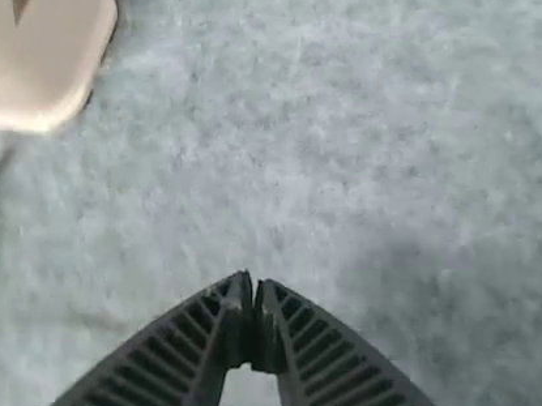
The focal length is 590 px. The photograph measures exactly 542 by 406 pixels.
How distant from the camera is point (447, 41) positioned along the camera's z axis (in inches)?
8.40

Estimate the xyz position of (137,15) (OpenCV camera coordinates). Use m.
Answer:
(-0.055, -0.077, 0.245)

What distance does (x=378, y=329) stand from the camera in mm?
178

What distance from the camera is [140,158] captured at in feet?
0.715

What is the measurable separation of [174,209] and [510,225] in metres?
0.112

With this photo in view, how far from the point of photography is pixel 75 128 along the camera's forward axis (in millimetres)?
228

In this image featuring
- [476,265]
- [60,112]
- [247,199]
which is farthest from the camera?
[60,112]

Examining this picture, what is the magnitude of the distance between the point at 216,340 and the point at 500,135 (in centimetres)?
13.2

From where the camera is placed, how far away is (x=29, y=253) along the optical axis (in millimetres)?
211

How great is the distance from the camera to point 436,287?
0.180 meters

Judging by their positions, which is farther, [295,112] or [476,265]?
[295,112]

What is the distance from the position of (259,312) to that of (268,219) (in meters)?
0.076

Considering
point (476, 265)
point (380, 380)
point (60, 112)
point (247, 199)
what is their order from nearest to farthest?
1. point (380, 380)
2. point (476, 265)
3. point (247, 199)
4. point (60, 112)

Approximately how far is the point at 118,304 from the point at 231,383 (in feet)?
0.155

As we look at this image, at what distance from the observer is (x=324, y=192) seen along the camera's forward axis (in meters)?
0.200

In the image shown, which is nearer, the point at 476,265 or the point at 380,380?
the point at 380,380

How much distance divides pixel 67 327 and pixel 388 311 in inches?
4.10

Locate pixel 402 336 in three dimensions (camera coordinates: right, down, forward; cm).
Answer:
(4.0, 4.0, 17.6)

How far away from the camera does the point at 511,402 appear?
16.4cm

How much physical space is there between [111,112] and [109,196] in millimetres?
35

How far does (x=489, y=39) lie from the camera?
21.0 centimetres

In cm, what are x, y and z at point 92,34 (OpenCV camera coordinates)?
(-7.0, -6.6, 23.5)

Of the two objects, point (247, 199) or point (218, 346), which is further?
point (247, 199)
